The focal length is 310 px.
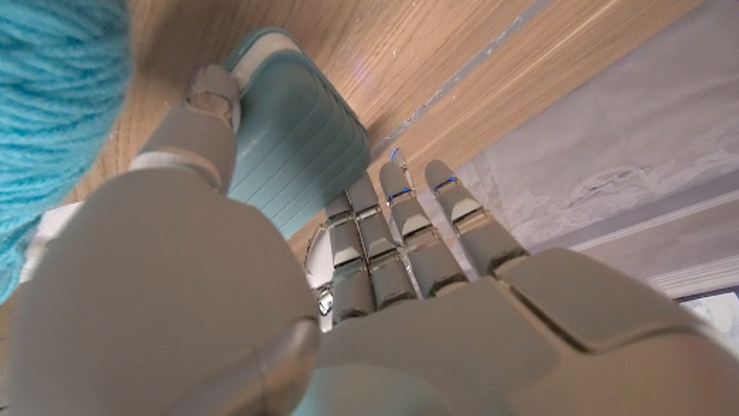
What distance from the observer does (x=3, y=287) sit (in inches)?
7.26

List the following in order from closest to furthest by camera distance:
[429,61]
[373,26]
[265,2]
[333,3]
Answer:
[265,2] < [333,3] < [373,26] < [429,61]

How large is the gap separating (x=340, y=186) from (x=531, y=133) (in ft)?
1.642

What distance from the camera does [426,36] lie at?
275 millimetres

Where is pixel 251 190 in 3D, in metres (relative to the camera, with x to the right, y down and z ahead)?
(-0.050, -0.007, 0.130)

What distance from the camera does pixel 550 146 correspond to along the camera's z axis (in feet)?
1.730

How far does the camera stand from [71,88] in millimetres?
95

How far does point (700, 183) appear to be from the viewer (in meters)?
0.415

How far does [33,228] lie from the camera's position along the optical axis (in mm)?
166

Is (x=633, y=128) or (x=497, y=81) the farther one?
(x=633, y=128)

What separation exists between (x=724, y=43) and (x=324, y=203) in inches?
21.60

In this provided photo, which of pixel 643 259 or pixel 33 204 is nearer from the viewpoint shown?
pixel 33 204

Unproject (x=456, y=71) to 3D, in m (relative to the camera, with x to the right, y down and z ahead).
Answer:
(0.089, -0.130, 0.339)

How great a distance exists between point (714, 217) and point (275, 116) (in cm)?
54.0

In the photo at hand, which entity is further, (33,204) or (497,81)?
(497,81)

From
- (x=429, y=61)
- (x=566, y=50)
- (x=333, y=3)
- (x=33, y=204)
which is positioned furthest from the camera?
(x=566, y=50)

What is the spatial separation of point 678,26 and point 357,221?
54.3 cm

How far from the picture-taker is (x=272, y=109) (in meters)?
0.110

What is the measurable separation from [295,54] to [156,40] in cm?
12.8

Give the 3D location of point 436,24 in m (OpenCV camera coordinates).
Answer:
(0.054, -0.138, 0.269)

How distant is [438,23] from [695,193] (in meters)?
0.400

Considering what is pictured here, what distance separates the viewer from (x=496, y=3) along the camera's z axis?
27.5 cm

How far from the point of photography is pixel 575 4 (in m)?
0.320
